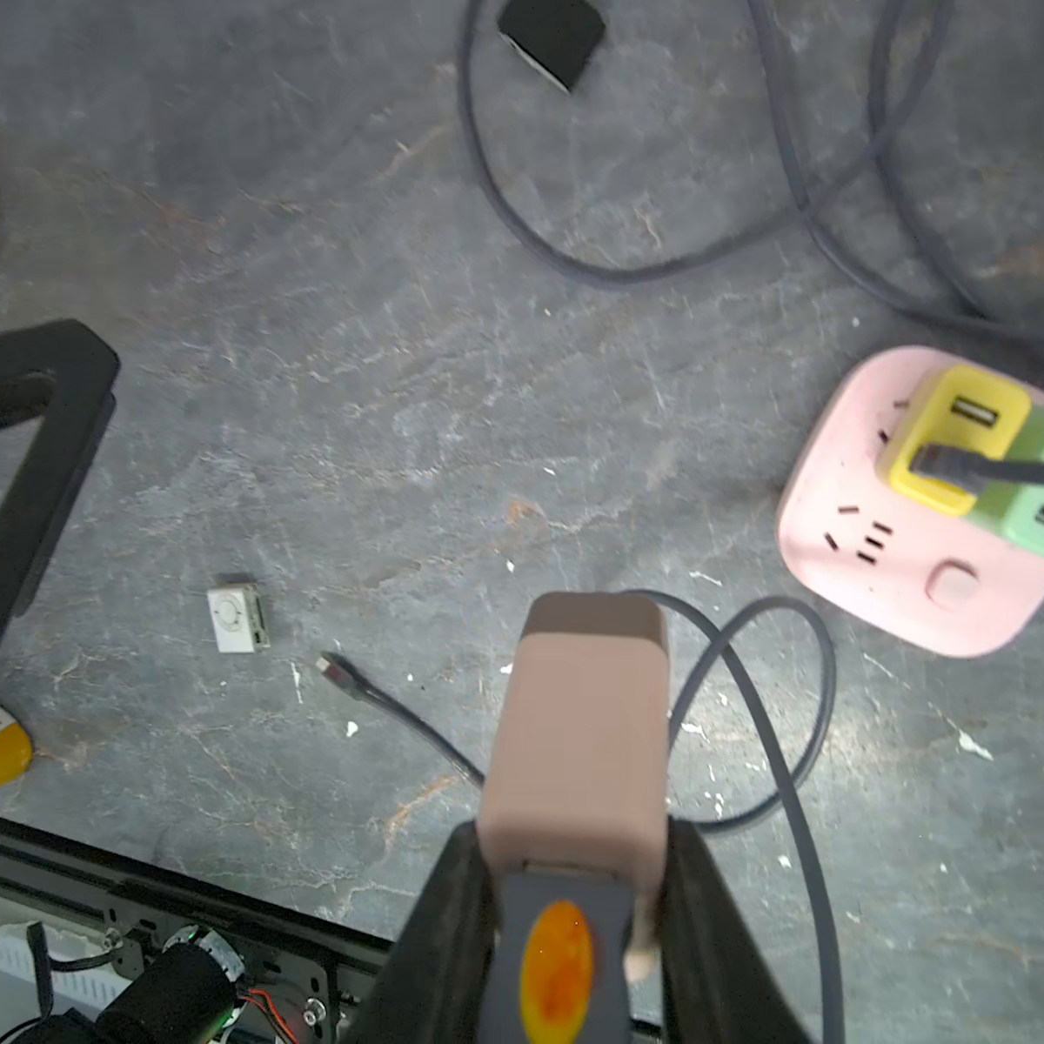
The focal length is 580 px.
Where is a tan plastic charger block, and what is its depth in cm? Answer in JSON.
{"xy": [577, 777], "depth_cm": 8.0}
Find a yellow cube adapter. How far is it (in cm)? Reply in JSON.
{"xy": [971, 407], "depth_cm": 17.6}
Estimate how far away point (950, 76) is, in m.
0.224
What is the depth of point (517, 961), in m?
0.066
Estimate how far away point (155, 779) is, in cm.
41.5
